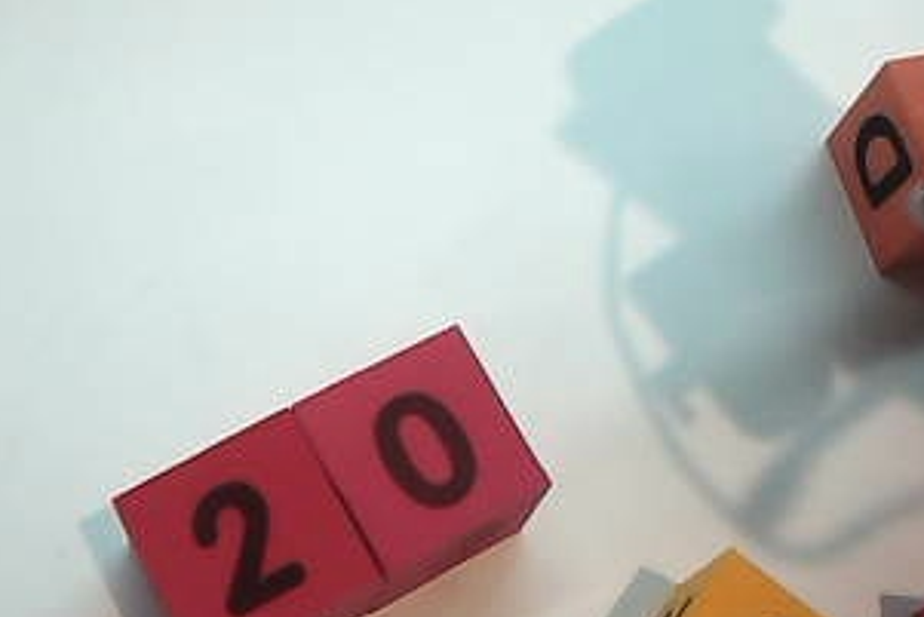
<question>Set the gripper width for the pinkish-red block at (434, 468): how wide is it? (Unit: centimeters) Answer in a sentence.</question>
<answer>The width across the pinkish-red block at (434, 468) works out to 4.8 cm.</answer>
